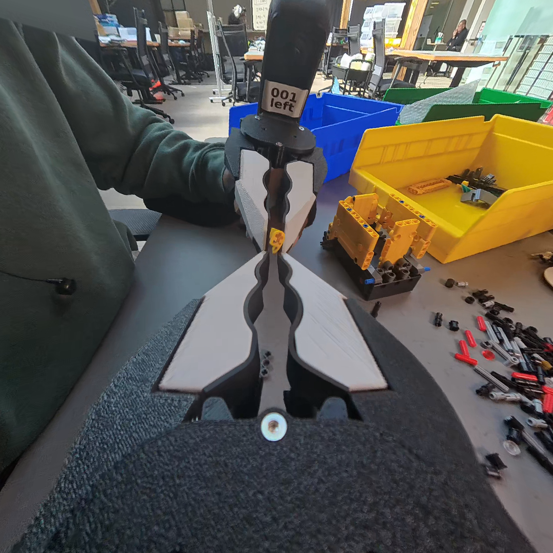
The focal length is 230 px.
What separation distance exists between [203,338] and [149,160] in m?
0.347

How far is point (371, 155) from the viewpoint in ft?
1.204

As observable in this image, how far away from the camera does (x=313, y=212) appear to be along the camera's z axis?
25.2 centimetres

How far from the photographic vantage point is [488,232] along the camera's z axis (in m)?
0.259

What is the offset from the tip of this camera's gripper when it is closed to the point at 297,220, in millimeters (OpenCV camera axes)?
(15, -28, 20)

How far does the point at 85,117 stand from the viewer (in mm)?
273

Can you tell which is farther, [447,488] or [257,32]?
[257,32]

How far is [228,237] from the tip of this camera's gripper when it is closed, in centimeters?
19.1

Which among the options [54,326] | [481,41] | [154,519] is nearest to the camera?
[154,519]

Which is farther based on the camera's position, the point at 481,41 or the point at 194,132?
the point at 481,41

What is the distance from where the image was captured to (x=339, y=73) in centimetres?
210.7

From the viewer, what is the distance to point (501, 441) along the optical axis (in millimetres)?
162

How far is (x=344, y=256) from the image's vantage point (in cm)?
27.6

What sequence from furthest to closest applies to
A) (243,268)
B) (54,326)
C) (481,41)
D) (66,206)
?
1. (481,41)
2. (66,206)
3. (54,326)
4. (243,268)

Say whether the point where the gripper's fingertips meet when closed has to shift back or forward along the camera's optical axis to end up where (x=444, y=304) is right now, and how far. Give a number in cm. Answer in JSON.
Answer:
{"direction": "forward", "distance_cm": 9.4}

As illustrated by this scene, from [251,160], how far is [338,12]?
23.751 feet

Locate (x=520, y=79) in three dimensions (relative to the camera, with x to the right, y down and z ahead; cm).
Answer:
(391.4, -317.3, 372.9)

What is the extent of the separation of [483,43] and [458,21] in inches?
43.04

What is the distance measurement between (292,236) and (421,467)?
14.1 centimetres

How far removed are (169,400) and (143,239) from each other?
424mm

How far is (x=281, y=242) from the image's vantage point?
5.74 inches

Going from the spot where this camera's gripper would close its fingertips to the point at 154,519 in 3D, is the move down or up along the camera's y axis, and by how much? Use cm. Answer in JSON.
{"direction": "down", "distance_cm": 5.6}

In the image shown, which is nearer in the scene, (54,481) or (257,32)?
(54,481)

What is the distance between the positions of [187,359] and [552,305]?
36.3 centimetres

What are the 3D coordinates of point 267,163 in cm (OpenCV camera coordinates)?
(-0.8, -9.6, 19.6)

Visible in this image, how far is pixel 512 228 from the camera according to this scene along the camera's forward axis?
0.909 ft

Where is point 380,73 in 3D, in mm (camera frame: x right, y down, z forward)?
(1219, -2372, 2708)
